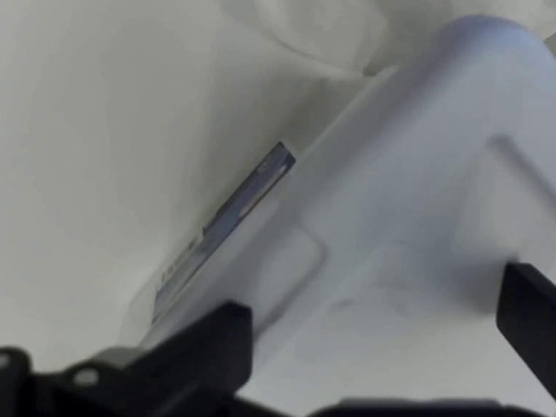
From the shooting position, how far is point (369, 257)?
14.0 centimetres

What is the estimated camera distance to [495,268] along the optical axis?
0.15m

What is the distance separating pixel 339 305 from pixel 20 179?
156 mm

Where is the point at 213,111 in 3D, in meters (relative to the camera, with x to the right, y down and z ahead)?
(-0.029, -0.044, 0.238)

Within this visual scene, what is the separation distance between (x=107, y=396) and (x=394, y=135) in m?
0.09

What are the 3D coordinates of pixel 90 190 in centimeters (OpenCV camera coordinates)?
(-8.4, -0.8, 23.6)

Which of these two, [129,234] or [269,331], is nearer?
[269,331]

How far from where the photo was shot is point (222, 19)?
22.6 centimetres

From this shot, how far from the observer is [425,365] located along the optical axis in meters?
0.16

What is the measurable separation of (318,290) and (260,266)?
0.054 ft

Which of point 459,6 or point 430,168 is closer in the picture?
point 430,168

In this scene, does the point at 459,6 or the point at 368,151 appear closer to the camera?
the point at 368,151

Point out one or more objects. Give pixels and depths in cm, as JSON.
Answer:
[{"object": "lid", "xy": [438, 164], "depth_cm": 13.2}]

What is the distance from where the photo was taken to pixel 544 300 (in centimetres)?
13.2

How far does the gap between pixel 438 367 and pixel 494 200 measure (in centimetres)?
5.5

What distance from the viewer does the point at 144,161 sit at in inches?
9.38

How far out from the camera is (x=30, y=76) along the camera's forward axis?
0.21 metres

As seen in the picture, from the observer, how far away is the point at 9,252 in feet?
0.77
